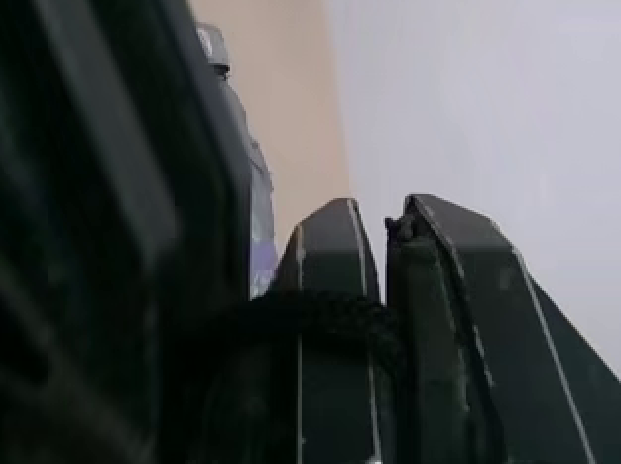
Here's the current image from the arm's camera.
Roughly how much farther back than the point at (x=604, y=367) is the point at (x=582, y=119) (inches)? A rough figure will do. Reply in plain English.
About 23 inches further away.

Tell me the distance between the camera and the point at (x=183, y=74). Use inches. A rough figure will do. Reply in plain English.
It's roughly 3 inches from the lens.

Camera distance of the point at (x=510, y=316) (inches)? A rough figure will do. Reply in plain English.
Close to 3 inches.

